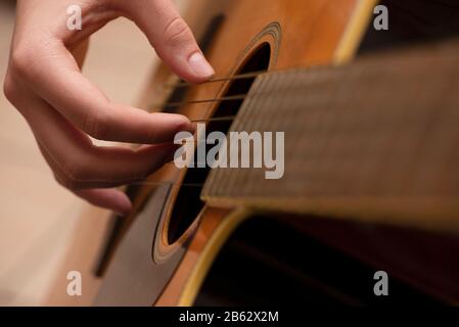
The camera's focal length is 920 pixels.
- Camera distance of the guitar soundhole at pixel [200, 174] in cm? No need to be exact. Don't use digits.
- forty-one centimetres
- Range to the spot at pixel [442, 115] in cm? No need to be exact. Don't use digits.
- twenty-seven centimetres
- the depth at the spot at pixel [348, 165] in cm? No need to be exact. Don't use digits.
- twenty-nine centimetres
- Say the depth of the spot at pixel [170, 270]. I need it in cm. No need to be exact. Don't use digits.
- thirty-nine centimetres
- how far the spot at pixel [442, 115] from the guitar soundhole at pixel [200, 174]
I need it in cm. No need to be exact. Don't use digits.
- sixteen centimetres
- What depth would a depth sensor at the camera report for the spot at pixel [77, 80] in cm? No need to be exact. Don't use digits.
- thirty-nine centimetres
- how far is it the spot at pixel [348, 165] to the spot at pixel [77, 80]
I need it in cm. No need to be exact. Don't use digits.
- fifteen centimetres
